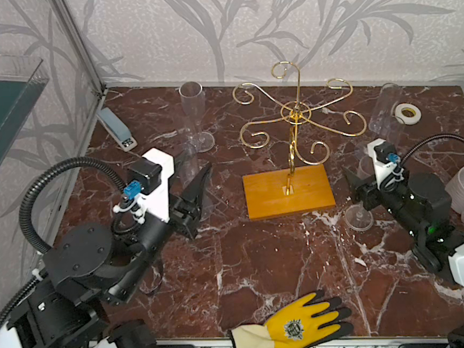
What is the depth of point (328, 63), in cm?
122.9
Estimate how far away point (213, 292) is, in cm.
84.6
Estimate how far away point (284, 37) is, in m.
1.149
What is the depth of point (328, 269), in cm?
87.7
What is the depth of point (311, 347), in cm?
77.8
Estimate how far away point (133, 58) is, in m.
1.201
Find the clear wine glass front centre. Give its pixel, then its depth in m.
(382, 124), 1.001 m
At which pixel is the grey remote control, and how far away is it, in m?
(121, 135), 1.060 m
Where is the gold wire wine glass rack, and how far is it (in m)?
(252, 137), 1.108 m
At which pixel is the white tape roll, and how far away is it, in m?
(413, 120), 1.151 m
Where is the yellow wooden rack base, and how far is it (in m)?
(268, 194), 0.977 m
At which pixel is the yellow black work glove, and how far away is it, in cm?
(287, 339), 75.6 cm
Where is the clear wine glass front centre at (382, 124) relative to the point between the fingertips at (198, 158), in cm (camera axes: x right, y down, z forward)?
38.9, -4.5, 42.3
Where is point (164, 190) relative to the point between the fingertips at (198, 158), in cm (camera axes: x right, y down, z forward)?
-2.1, 2.7, -10.6
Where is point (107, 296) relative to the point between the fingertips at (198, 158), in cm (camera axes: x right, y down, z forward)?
-9.1, 15.6, -10.4
